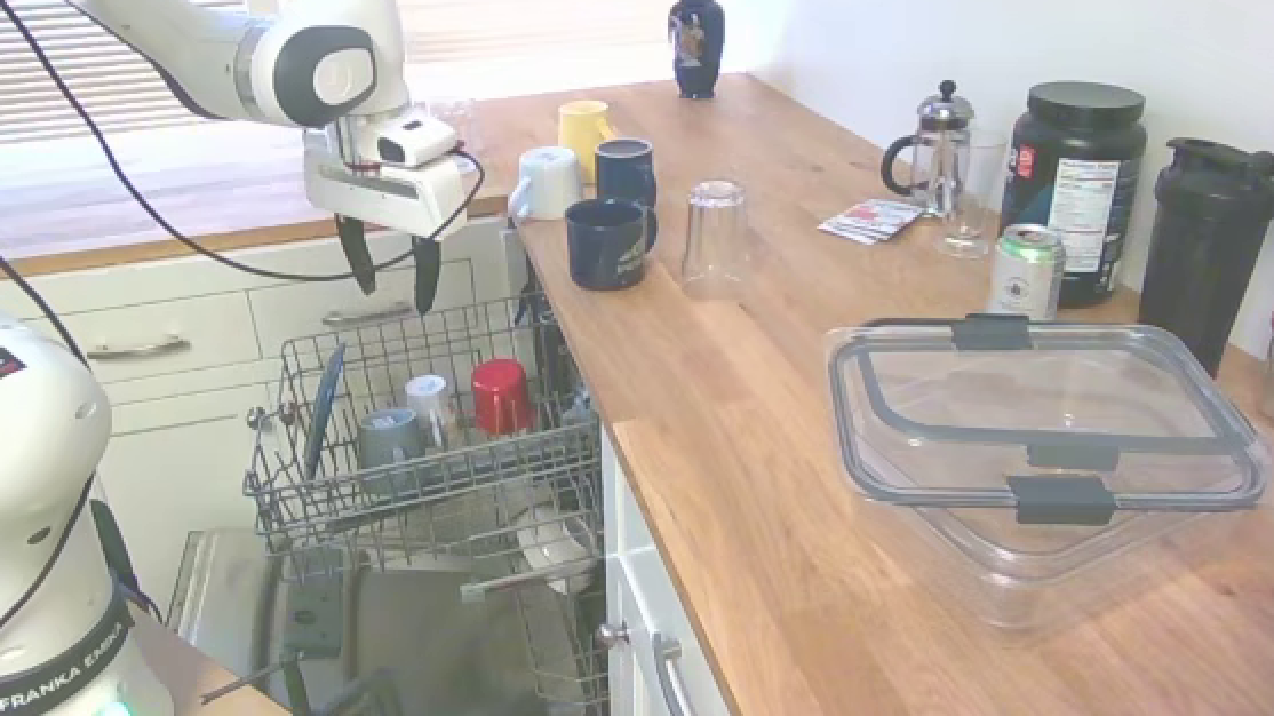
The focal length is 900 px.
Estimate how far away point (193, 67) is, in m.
0.785
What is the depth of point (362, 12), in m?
0.810
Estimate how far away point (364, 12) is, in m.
0.811
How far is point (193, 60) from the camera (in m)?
0.784
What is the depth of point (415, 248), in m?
0.906
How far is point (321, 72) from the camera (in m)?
0.757
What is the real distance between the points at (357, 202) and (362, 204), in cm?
0.7
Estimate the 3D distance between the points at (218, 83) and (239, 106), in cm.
2.5
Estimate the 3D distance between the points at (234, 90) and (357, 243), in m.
0.245
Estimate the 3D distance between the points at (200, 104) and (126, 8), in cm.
11.0
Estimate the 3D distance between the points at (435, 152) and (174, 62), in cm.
24.0
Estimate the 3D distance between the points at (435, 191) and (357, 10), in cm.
17.8
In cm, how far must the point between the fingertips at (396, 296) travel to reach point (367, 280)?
4.1
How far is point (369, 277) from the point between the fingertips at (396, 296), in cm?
4.1
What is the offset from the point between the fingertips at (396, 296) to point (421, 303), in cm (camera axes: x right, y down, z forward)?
3.3, 0.4, -3.9
